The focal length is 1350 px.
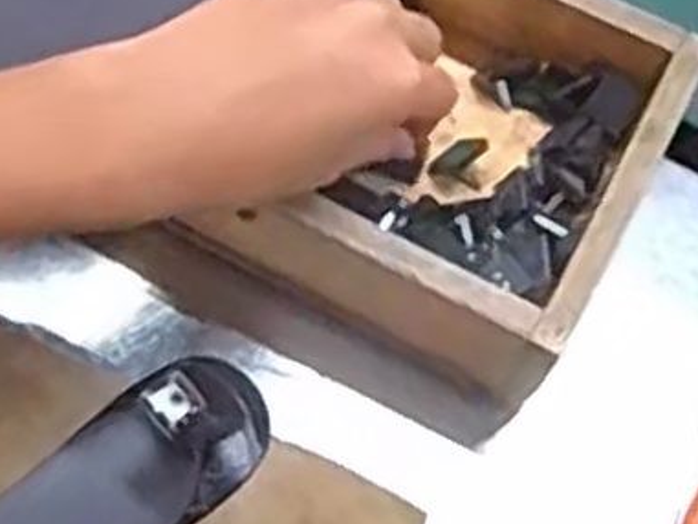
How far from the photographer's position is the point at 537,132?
558 millimetres

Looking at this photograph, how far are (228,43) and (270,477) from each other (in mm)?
147

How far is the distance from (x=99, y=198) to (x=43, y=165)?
0.02 m

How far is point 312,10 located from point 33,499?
0.19 m

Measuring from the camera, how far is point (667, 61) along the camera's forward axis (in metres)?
0.51

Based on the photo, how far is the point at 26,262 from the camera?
1.696 feet

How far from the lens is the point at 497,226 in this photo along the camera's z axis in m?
0.51

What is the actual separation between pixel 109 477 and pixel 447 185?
0.586ft

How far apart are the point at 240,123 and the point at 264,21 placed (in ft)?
0.13

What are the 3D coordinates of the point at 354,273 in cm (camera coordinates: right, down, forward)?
(0.2, 0.4, 50.0)

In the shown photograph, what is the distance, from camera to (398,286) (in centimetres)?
49.9

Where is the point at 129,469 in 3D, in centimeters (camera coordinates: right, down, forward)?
(-7.4, 7.0, 45.1)

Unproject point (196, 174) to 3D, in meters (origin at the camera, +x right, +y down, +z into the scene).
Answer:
(-0.048, -0.028, 0.423)

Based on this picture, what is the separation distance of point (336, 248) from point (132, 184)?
10.2cm

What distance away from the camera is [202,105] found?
0.42 metres

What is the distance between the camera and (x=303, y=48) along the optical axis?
0.43m

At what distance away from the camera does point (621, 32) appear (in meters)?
0.52

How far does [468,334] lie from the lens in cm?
50.0
